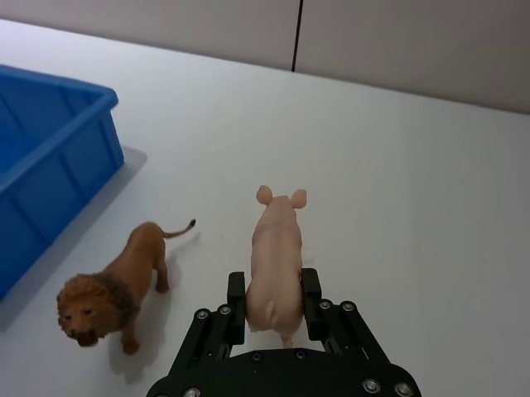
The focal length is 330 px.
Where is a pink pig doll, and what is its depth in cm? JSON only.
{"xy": [275, 257], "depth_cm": 16.9}
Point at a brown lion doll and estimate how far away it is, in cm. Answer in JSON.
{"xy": [117, 285], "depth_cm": 16.1}
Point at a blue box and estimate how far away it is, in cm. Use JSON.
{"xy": [41, 165], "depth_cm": 21.5}
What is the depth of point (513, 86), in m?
0.407
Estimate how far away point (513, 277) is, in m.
0.251
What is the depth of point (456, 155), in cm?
35.5
